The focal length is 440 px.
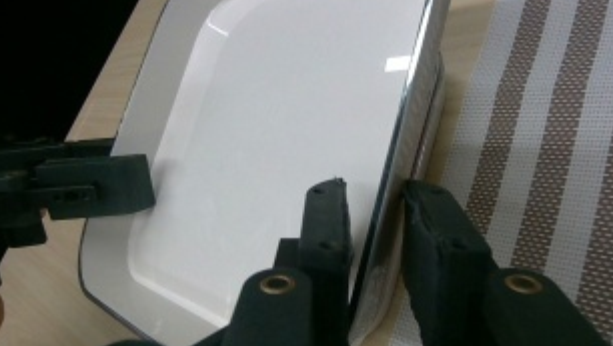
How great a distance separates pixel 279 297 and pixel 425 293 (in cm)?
2.8

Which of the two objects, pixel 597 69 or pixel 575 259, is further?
pixel 597 69

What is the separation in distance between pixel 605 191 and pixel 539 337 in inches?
4.38

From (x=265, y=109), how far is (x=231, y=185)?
3.3cm

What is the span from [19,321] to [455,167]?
41.7 centimetres

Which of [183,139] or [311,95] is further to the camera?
[183,139]

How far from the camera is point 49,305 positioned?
0.380 metres

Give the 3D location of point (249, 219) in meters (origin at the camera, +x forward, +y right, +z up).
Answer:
(0.161, -0.021, -0.017)

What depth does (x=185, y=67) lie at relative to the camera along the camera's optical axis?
0.216 metres

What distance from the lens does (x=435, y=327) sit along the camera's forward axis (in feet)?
0.237

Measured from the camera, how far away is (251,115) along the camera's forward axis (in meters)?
0.180

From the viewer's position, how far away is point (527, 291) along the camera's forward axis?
0.064 m

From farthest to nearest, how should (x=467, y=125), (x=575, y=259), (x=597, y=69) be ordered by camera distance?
(x=467, y=125), (x=597, y=69), (x=575, y=259)

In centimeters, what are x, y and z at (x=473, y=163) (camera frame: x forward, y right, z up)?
(17.6, 6.9, 0.4)

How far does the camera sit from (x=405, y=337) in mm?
164

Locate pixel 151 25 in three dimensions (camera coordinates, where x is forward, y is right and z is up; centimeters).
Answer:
(51.6, -17.6, 17.0)

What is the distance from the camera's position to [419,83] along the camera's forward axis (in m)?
0.096

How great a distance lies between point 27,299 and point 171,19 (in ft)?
1.113

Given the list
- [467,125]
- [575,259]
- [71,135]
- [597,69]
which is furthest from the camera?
[71,135]

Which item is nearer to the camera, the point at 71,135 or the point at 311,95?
the point at 311,95

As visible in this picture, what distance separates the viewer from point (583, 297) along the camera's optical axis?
5.15 inches

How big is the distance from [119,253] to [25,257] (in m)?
0.336

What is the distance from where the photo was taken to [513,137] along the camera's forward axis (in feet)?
0.555
